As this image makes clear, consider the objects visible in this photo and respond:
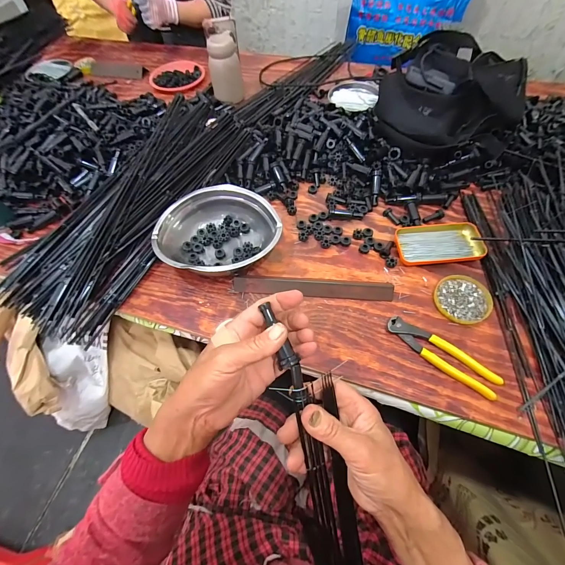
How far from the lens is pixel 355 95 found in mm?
813

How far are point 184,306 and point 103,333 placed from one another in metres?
0.551

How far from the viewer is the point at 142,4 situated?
1017 mm

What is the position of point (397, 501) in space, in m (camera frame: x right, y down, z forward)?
(0.097, 0.184, 0.252)

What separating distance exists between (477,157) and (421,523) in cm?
65.7

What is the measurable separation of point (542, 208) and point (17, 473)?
182.0 cm

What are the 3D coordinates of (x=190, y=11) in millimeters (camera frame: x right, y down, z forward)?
(-337, -992, 1095)

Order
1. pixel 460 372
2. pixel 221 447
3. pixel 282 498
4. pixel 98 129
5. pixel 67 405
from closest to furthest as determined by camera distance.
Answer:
pixel 460 372 → pixel 282 498 → pixel 221 447 → pixel 98 129 → pixel 67 405

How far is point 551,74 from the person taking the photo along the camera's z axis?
142.4 cm

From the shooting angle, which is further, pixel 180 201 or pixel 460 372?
pixel 180 201

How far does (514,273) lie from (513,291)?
3.0 cm

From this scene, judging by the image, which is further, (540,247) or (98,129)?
(98,129)

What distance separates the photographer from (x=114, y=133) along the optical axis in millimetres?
710

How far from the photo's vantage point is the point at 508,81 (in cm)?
54.6

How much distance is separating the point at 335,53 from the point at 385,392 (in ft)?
3.371

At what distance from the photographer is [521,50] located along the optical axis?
4.639 ft

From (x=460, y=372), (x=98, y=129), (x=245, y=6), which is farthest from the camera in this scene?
(x=245, y=6)

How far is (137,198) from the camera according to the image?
0.548 m

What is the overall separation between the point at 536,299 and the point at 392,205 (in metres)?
0.285

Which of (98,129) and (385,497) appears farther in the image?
(98,129)

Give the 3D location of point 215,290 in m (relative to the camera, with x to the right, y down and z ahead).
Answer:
(-0.118, 0.014, 0.527)

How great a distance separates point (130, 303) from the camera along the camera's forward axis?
0.518 meters

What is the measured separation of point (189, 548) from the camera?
43.5 centimetres
